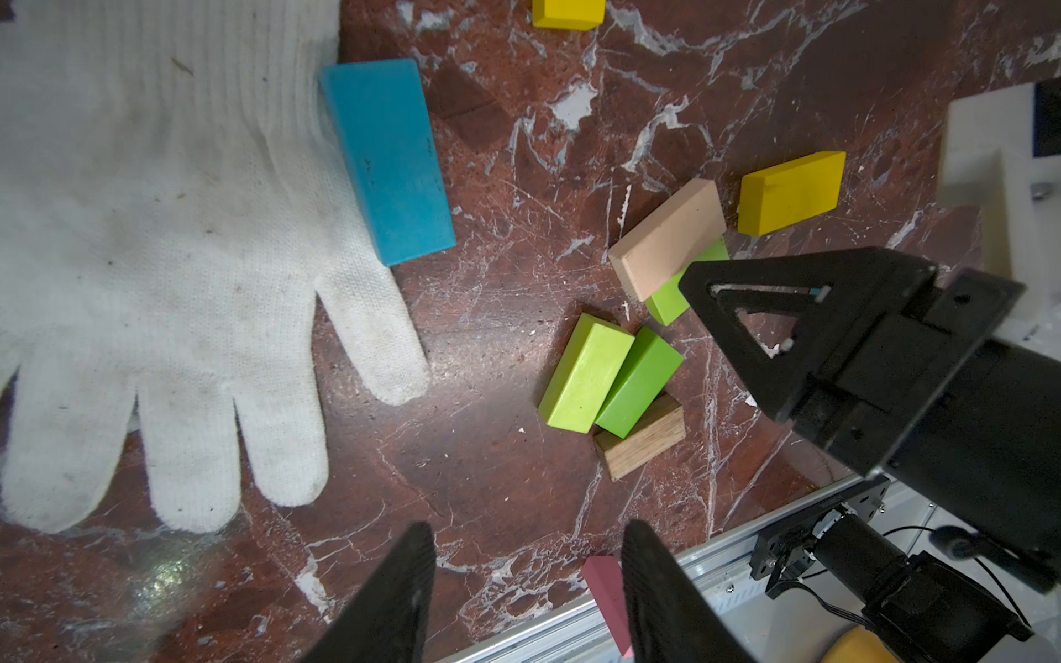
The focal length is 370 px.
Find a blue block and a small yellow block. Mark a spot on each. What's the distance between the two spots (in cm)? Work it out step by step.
Blue block: at (373, 93), depth ~ 11.9 cm
Small yellow block: at (790, 191), depth ~ 20.4 cm
Gap in the image plane ~ 19.4 cm
Depth gap = 20.4 - 11.9 = 8.5 cm
Total distance = sqrt(gap in the image plane**2 + depth gap**2) = sqrt(19.4**2 + 8.5**2) = 21.2 cm
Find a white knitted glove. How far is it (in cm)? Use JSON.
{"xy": [182, 222], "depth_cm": 12.3}
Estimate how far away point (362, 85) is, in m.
0.118
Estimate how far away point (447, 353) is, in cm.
18.3
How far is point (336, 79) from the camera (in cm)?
11.4
